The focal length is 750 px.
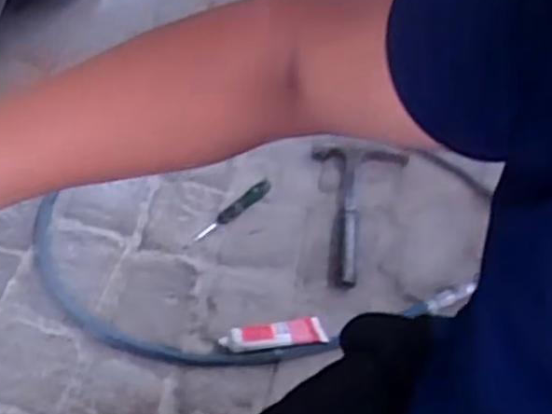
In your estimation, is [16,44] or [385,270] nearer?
[385,270]

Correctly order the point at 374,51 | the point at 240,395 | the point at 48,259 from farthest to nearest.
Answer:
the point at 48,259 → the point at 240,395 → the point at 374,51

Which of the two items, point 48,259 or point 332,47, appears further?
point 48,259

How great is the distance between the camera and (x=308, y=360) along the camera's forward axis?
1003mm

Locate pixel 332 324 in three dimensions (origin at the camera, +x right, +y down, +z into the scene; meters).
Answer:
(0.077, 0.162, 1.027)

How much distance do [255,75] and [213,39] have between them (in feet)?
0.12

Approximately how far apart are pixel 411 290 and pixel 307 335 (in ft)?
0.58

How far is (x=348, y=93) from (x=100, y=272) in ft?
2.31

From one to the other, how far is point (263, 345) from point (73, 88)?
0.61m

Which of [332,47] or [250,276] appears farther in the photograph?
[250,276]

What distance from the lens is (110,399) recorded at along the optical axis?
3.152 feet

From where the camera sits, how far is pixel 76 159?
467 millimetres

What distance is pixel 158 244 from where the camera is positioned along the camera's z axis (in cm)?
110.2

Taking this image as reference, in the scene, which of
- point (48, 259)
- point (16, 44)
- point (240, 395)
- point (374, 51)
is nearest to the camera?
point (374, 51)

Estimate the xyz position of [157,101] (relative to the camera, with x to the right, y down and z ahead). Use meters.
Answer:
(-0.075, -0.066, 0.465)

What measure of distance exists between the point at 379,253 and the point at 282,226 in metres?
0.15

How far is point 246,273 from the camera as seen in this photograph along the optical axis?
1.09 m

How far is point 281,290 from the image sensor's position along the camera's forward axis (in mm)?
1082

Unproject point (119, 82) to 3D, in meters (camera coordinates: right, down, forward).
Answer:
(-0.097, -0.077, 0.460)

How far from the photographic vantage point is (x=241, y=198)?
3.763ft

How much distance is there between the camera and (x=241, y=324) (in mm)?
1043

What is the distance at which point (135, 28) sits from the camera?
152.5cm

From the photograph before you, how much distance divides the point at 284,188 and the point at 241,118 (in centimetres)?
69.2
